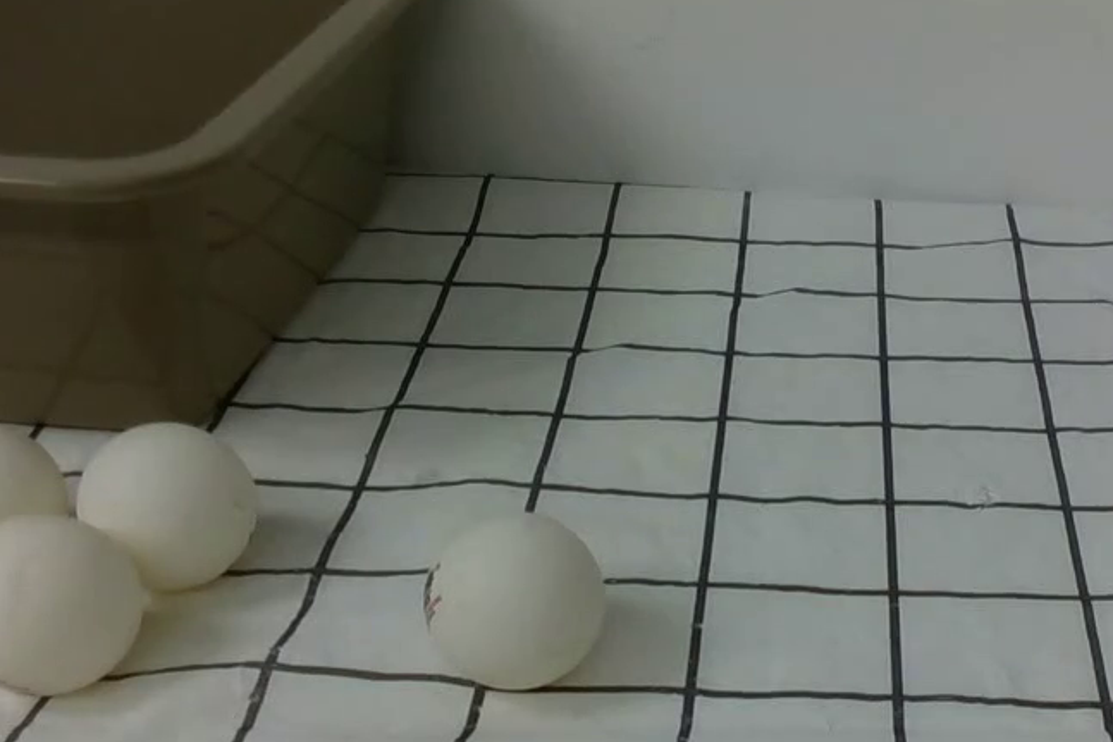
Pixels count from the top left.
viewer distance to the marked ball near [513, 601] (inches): 13.3
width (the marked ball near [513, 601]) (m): 0.040
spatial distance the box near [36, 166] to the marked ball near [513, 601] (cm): 15.7
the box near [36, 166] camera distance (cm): 36.8
